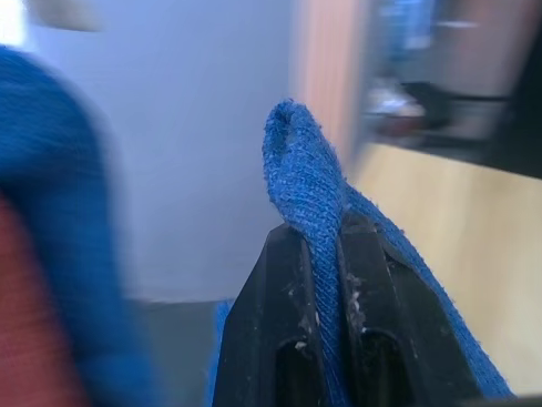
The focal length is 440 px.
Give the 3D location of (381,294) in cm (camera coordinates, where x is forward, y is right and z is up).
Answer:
(6.6, 1.7, -1.4)

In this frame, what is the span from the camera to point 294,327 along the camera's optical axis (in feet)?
0.206

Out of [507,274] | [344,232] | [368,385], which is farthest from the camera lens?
[507,274]

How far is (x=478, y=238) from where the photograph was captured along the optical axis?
1.084 ft

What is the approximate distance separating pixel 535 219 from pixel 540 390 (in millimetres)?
169

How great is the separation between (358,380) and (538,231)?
34.6 cm

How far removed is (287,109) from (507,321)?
0.772 ft

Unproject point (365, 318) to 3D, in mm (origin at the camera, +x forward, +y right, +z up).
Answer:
(63, 14, -17)

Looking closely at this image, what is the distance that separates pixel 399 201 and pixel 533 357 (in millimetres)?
157

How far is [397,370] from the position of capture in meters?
0.058

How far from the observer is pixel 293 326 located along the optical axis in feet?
0.206

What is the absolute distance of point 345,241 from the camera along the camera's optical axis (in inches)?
3.15

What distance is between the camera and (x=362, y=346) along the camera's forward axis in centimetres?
6.2

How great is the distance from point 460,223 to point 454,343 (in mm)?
312

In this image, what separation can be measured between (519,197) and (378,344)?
37.8 centimetres

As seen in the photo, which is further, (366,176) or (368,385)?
(366,176)

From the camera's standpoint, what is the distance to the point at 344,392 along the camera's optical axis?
6.3 centimetres

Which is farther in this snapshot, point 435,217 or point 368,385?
point 435,217

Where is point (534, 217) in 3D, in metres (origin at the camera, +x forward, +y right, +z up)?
(0.356, 0.222, -0.012)

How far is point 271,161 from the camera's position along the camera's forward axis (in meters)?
0.102

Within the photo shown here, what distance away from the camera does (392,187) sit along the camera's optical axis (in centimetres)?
38.1

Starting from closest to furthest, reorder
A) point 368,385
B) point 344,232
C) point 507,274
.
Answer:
point 368,385
point 344,232
point 507,274

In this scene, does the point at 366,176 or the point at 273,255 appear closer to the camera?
the point at 273,255
